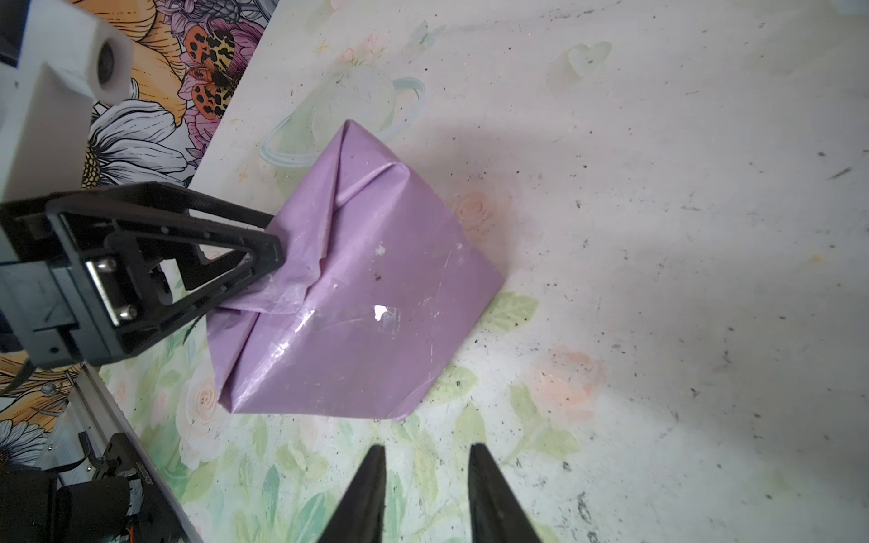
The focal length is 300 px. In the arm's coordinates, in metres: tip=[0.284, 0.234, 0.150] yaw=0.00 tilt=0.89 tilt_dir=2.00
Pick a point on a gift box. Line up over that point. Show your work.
Gift box: pixel (339, 338)
Going straight down, the gripper lands at: (513, 424)
Error right in the picture: about -0.066 m
Error up in the picture: about 0.045 m
Picture right, in the arm's axes = (cos(yaw), sin(yaw)) = (cos(0.00), sin(0.00)) = (1.000, 0.000)
Picture up, in the arm's axes = (-sin(yaw), cos(yaw)) = (0.000, 1.000)
Move = error right * picture right + error up * picture up = -0.066 * (1.000, 0.000) + 0.045 * (0.000, 1.000) = (-0.066, 0.045) m
Goal = tip + move = (0.284, 0.234) + (-0.066, 0.045) = (0.218, 0.279) m
Distance to move = sqrt((-0.066)^2 + 0.045^2) = 0.080 m
Already lined up (within 0.02 m)? 0.080 >= 0.02, so no
